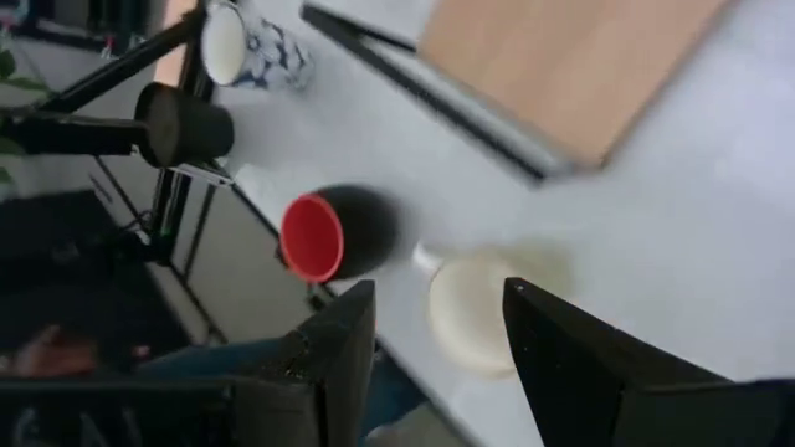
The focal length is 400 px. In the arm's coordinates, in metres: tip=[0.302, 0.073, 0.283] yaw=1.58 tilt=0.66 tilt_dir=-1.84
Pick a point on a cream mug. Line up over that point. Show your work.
Cream mug: at (478, 304)
Where the gripper would land: (617, 197)
Error right in the image ≈ -0.066 m
Error up in the image ≈ -0.071 m
Image right, in the arm's axes = (cos(yaw), sin(yaw)) = (cos(1.58), sin(1.58)) = (-0.009, 1.000)
Image up, in the arm's axes = (-sin(yaw), cos(yaw)) = (-1.000, -0.009)
Move = error right × image right + error up × image up = -0.066 × (-0.009, 1.000) + (-0.071) × (-1.000, -0.009) = (0.072, -0.065) m
Goal = tip + move = (0.302, 0.073) + (0.072, -0.065) = (0.374, 0.008) m
Length of the move = √(0.072² + (-0.065)²) = 0.097 m
Lined up to begin with (within 0.02 m)? 0.097 ≥ 0.02, so no
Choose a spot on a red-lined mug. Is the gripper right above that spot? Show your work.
Red-lined mug: at (316, 236)
Where the gripper would land: (617, 197)
Error right in the image ≈ -0.267 m
Error up in the image ≈ -0.051 m
Image right, in the arm's axes = (cos(yaw), sin(yaw)) = (cos(1.58), sin(1.58)) = (-0.009, 1.000)
Image up, in the arm's axes = (-sin(yaw), cos(yaw)) = (-1.000, -0.009)
Move = error right × image right + error up × image up = -0.267 × (-0.009, 1.000) + (-0.051) × (-1.000, -0.009) = (0.053, -0.267) m
Goal = tip + move = (0.302, 0.073) + (0.053, -0.267) = (0.355, -0.194) m
Length of the move = √(0.053² + (-0.267)²) = 0.272 m
Lined up (within 0.02 m)? 0.272 ≥ 0.02, so no
